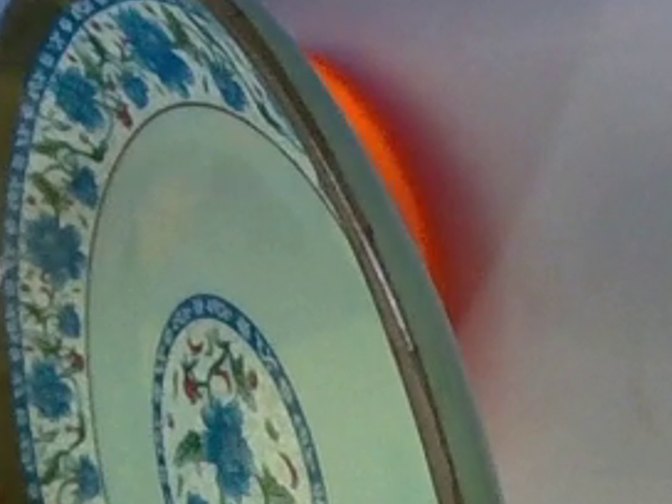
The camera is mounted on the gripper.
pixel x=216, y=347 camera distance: 0.15 meters
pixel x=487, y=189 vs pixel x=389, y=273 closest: Pixel x=389, y=273
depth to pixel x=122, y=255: 0.16 meters
